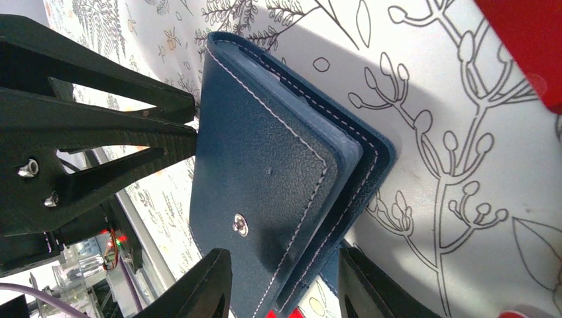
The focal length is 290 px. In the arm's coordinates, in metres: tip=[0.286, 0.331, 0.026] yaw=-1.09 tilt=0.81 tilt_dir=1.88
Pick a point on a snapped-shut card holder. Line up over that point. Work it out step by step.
Snapped-shut card holder: pixel (293, 161)
Where the gripper would land: (287, 262)
Error right in the picture ≈ 0.007 m
Error up in the picture ≈ 0.038 m
Picture right, in the arm's axes = (cos(yaw), sin(yaw)) = (cos(-1.09), sin(-1.09)) = (0.462, -0.887)
Picture up, in the arm's axes = (-sin(yaw), cos(yaw)) = (0.887, 0.462)
Move = error right × picture right + error up × picture up = 0.007 × (0.462, -0.887) + 0.038 × (0.887, 0.462) = (0.037, 0.011) m
New position = tip + move = (0.286, 0.331) + (0.037, 0.011) = (0.323, 0.342) m
Distance to move = √(0.037² + 0.011²) = 0.039 m
Lined up before moving (within 0.02 m)? 0.039 ≥ 0.02, so no
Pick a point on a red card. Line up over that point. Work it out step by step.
Red card: pixel (525, 20)
Where the gripper would land: (287, 262)
Error right in the picture ≈ 0.047 m
Error up in the picture ≈ 0.069 m
Picture right, in the arm's axes = (cos(yaw), sin(yaw)) = (cos(-1.09), sin(-1.09)) = (0.462, -0.887)
Picture up, in the arm's axes = (-sin(yaw), cos(yaw)) = (0.887, 0.462)
Move = error right × picture right + error up × picture up = 0.047 × (0.462, -0.887) + 0.069 × (0.887, 0.462) = (0.083, -0.010) m
New position = tip + move = (0.286, 0.331) + (0.083, -0.010) = (0.369, 0.321) m
Distance to move = √(0.083² + (-0.010)²) = 0.084 m
Lined up before moving (within 0.02 m)? 0.084 ≥ 0.02, so no
